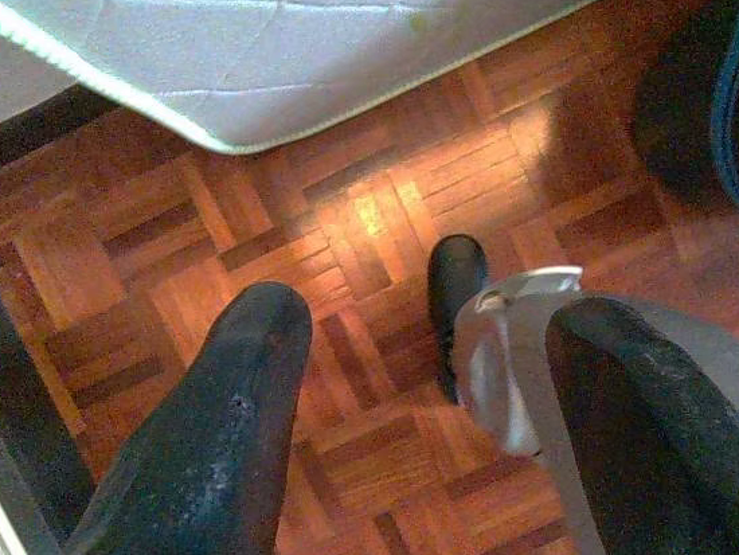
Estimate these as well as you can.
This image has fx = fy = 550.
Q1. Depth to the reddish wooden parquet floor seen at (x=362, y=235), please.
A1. 63.5 centimetres

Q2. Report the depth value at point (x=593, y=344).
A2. 8.2 centimetres

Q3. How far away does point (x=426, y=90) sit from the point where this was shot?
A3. 61.9 centimetres

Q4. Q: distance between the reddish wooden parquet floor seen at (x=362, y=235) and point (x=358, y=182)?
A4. 6.1 centimetres

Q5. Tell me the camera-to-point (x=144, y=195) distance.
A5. 65.7 centimetres

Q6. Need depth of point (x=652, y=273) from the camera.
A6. 61.9 centimetres

